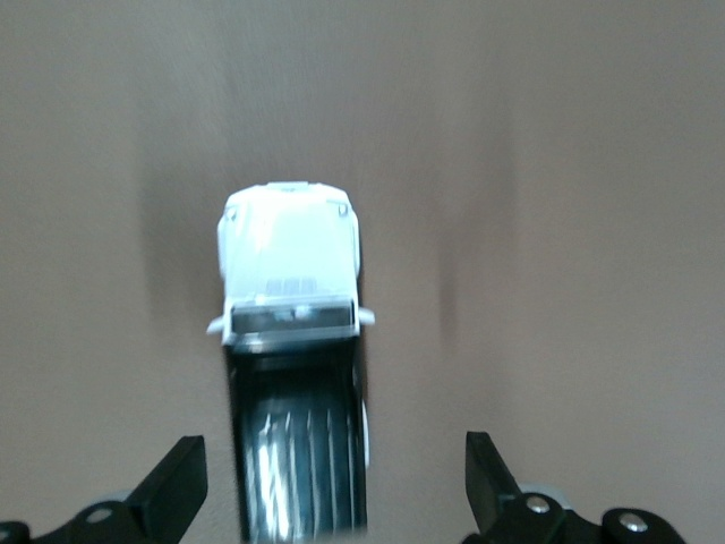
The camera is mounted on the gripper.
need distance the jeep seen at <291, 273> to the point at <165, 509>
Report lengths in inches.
3.1 in

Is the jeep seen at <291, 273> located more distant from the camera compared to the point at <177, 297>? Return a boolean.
false

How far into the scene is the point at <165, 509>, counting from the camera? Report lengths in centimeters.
12.0 cm

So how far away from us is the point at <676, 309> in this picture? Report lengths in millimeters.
220 mm

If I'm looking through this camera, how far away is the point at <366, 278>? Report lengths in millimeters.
194 mm

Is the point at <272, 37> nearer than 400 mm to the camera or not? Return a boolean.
true

